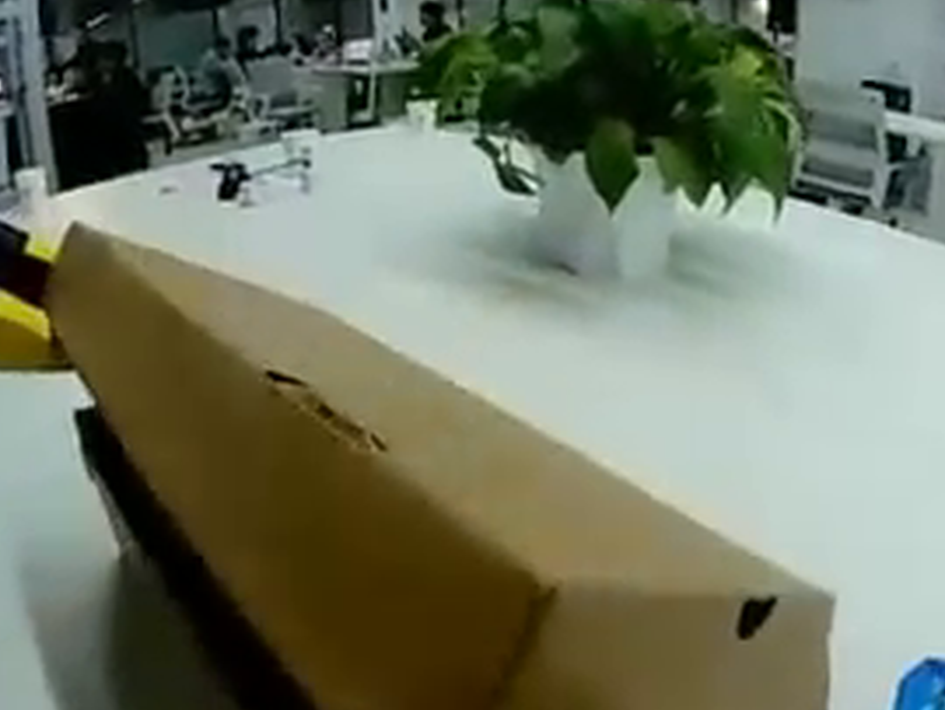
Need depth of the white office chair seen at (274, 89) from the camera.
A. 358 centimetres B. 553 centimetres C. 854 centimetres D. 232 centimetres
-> B
